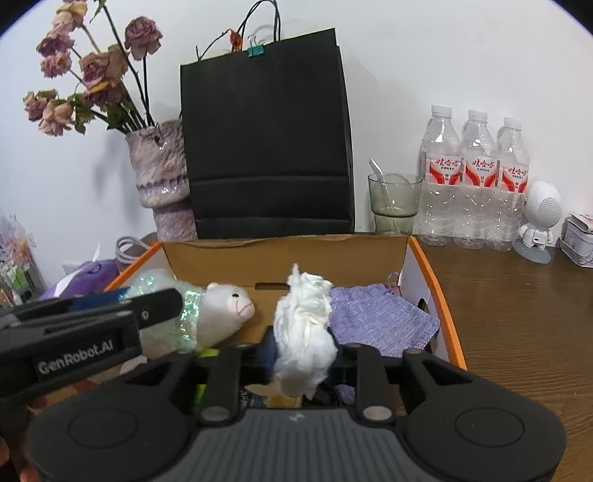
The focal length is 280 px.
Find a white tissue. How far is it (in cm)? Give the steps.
Position in the image: (307, 350)
Edges: (273, 332), (327, 330)
Span in pixels = sqrt((327 - 273)**2 + (332 - 330)**2) = 54 px
True span ~ 2.1 cm
Distance = focal length * true span / span in pixels = 280 * 2.1 / 54 = 10.9 cm
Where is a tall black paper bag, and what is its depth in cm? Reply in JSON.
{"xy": [266, 121], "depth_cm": 33.5}
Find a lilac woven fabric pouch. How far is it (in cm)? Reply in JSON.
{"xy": [367, 315], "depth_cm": 26.8}
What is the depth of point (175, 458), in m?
0.038
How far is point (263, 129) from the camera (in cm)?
34.1
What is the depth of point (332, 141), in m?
0.318
